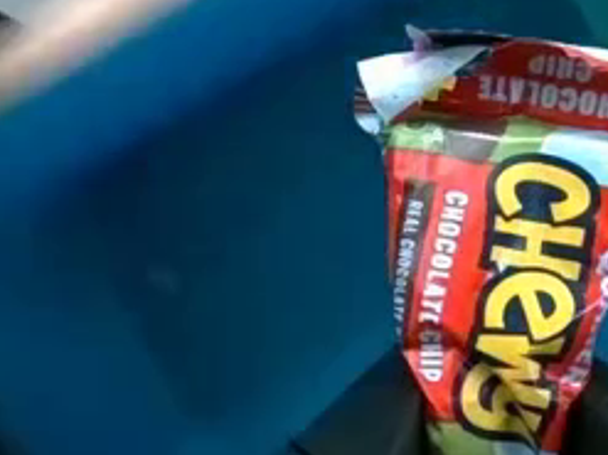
Comparing the surface at (326, 377) and the half-hidden Chewy bar at pixel (513, 333), the more distant object is the surface at (326, 377).
Looking through the camera, the surface at (3, 210) is about 8.4 inches away.
The distance separating the surface at (525, 443) and the half-hidden Chewy bar at pixel (513, 333) is roughly 0.5 inches.
With the surface at (525, 443) set to zero depth, the surface at (333, 116) sits at 6.2 inches.
The surface at (158, 301) is at a depth of 9.6 inches.
